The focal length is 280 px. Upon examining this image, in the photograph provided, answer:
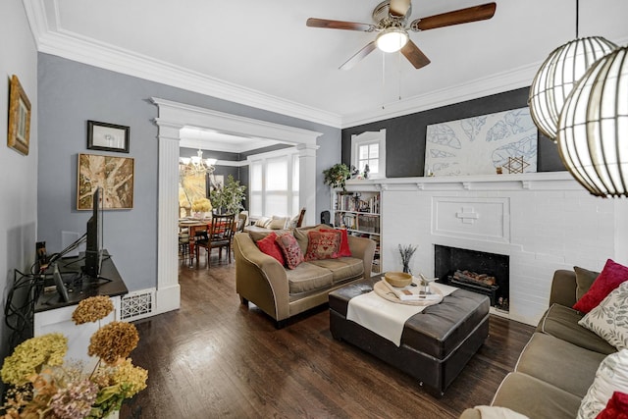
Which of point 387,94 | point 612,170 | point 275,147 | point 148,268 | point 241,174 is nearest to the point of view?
point 612,170

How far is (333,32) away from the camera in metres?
2.37

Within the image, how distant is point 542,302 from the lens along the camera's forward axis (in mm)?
2887

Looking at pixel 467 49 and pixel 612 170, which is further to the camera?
pixel 467 49

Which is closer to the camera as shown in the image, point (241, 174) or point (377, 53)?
point (377, 53)

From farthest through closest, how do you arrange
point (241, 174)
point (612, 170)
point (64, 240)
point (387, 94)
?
point (241, 174), point (387, 94), point (64, 240), point (612, 170)

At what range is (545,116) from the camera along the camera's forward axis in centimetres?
105

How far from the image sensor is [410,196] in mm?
3949

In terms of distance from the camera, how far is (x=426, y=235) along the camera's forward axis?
3789 millimetres

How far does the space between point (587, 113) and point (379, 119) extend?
4.12 metres

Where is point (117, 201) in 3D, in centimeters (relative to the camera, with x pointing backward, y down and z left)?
(-282, -8, 200)

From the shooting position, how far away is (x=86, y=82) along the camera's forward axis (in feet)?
8.66

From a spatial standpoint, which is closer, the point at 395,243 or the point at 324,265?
the point at 324,265

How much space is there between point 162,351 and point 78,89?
2.53m

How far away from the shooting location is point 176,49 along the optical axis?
8.89 feet

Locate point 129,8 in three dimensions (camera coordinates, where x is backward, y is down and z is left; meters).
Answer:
(-2.13, -1.55, 1.43)

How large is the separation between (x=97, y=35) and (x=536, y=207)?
4597 mm

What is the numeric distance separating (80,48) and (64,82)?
14.1 inches

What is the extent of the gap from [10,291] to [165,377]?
1106 mm

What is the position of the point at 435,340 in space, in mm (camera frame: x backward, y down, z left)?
(-1826, 862, -800)

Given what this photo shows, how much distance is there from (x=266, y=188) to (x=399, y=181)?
155 inches

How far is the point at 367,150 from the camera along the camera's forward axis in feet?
15.7

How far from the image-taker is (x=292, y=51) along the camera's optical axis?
272cm
